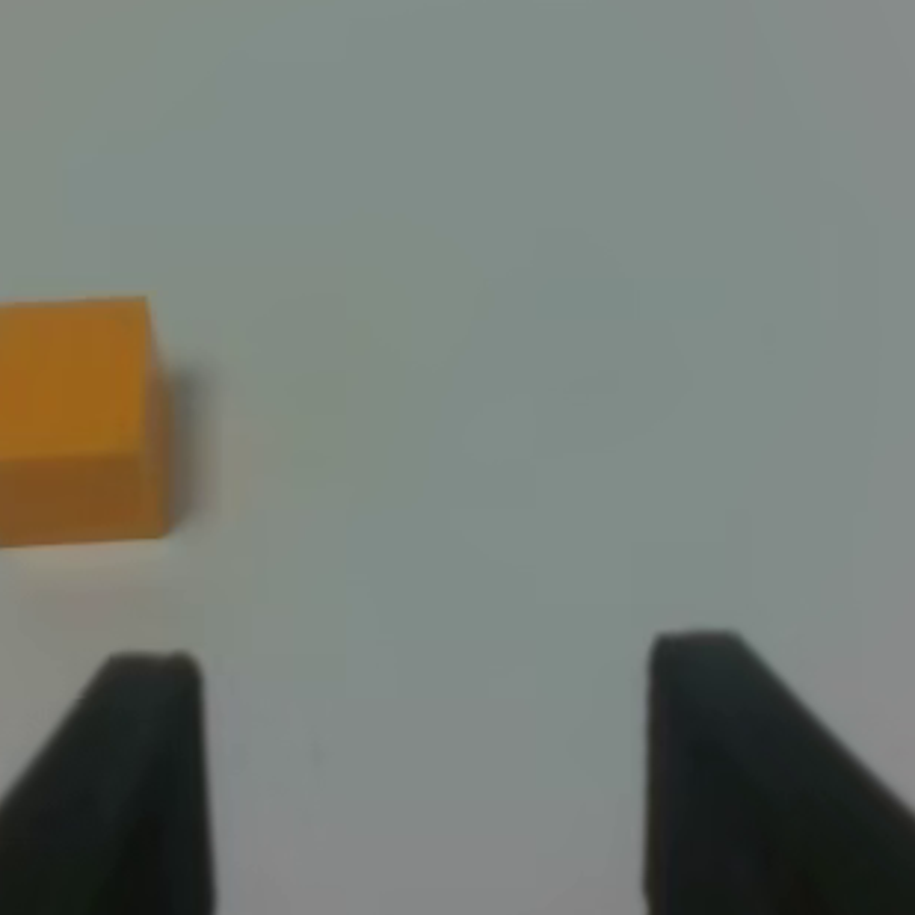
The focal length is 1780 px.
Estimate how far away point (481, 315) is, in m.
0.435
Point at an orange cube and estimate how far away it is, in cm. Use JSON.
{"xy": [66, 416], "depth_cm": 37.5}
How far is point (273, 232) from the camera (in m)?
0.455
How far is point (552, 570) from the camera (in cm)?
39.1
